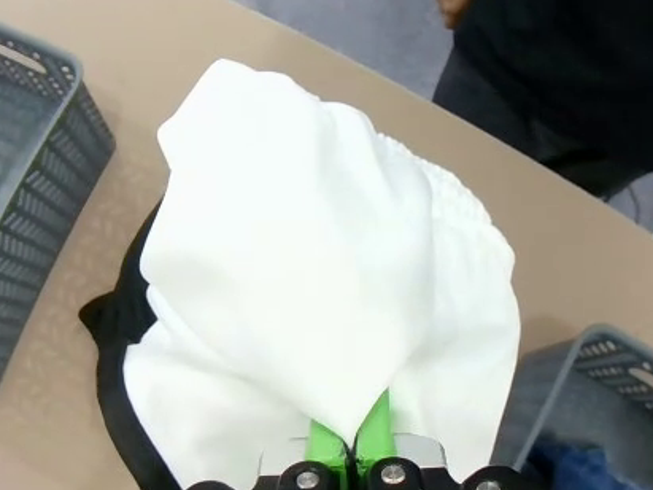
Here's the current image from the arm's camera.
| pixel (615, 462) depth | 0.450 metres |
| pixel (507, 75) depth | 0.608 metres |
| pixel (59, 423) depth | 0.454 metres |
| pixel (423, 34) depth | 1.530 metres |
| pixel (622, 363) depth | 0.392 metres |
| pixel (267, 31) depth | 0.537 metres |
